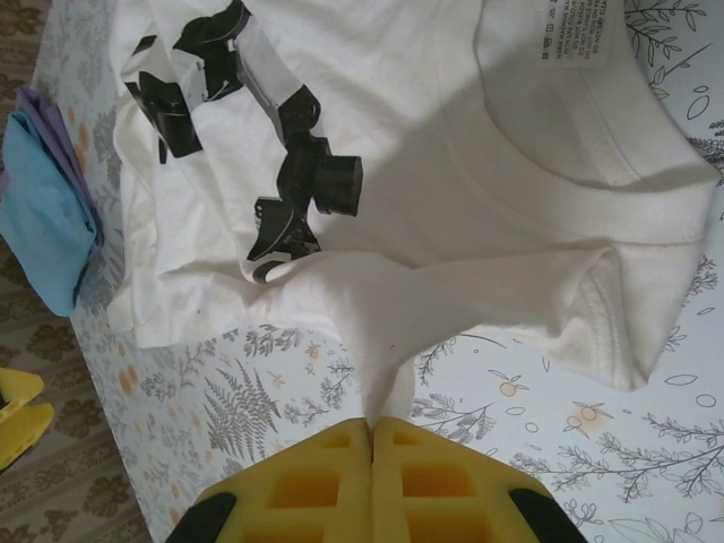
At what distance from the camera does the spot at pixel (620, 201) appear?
18.3 cm.
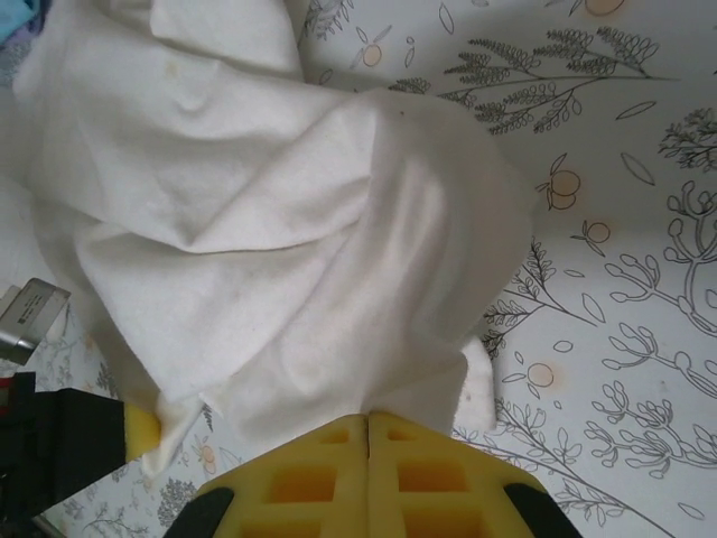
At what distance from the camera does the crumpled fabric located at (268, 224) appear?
16.5 cm.
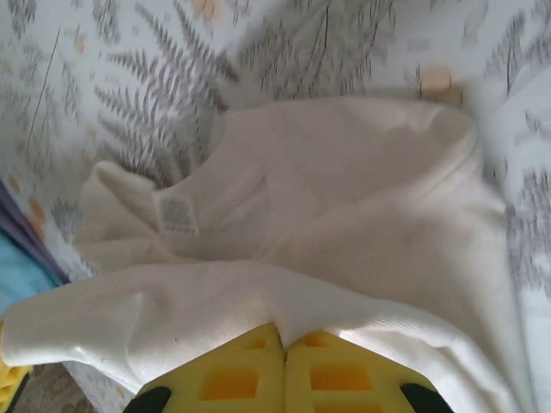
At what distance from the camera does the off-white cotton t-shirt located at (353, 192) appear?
15.0 cm.
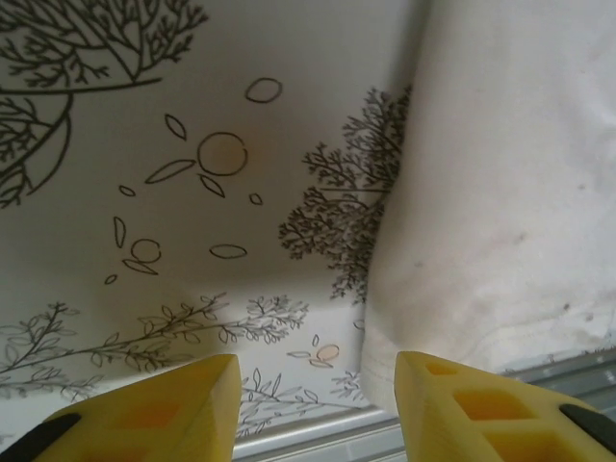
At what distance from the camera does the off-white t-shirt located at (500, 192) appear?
9.7 cm.
